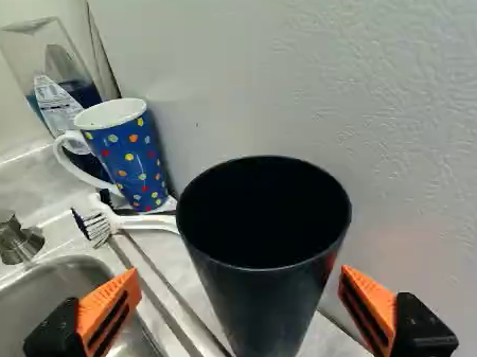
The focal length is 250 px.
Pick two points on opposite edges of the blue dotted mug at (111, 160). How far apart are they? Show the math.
Real span: about 12.5 cm
Endpoints: (70, 172), (157, 148)
Span in pixels = sqrt((157 - 70)^2 + (172 - 148)^2) = 90 px
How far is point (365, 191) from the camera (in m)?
0.155
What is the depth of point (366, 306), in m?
0.140
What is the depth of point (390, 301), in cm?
13.1
